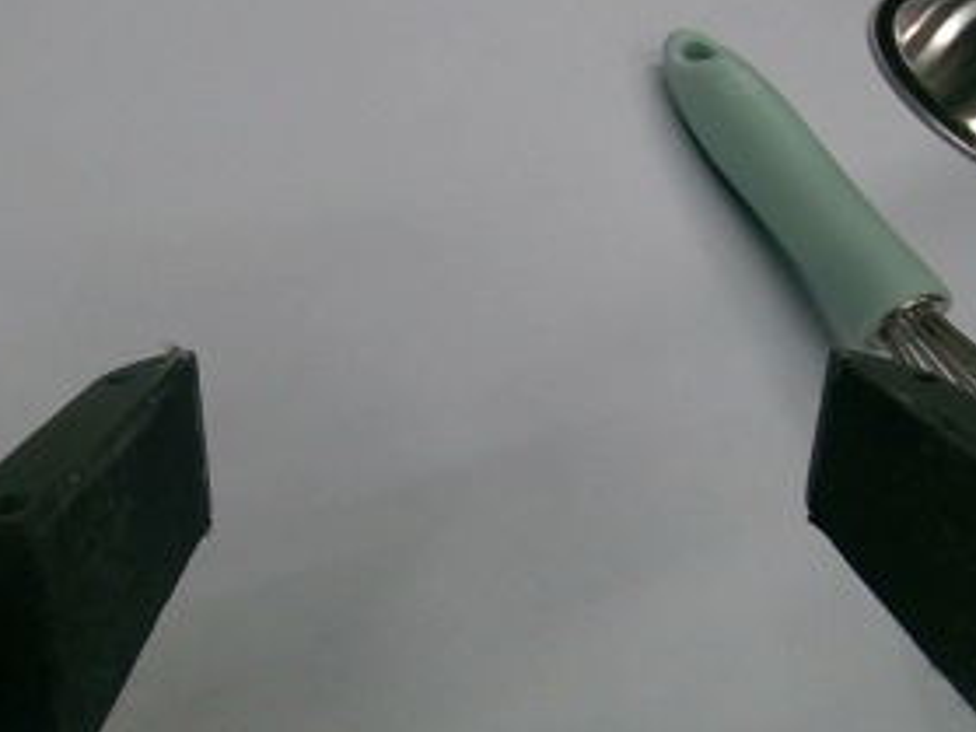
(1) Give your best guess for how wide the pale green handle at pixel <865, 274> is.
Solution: Around 2.3 cm across.
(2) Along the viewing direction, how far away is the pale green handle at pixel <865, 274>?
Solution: 17.6 cm from the camera.
